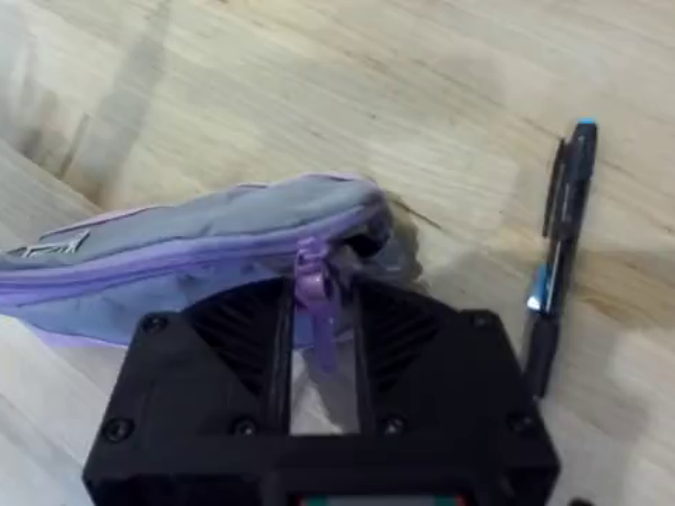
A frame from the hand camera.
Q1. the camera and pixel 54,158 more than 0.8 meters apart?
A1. No

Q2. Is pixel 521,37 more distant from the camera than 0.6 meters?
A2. No

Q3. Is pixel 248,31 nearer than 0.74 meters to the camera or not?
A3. Yes

